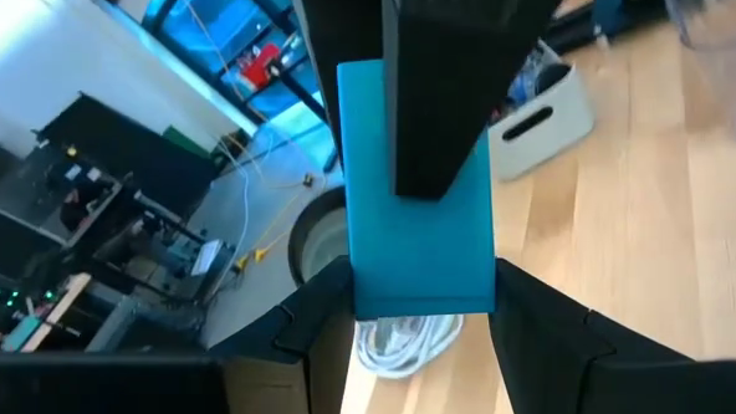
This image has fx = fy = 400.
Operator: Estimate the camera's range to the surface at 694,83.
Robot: 37.4 centimeters.
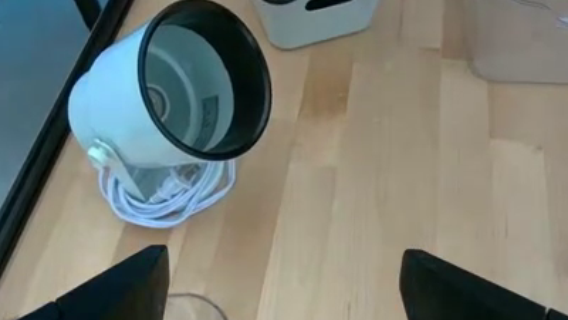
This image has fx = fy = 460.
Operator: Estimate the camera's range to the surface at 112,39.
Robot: 55.1 centimeters.
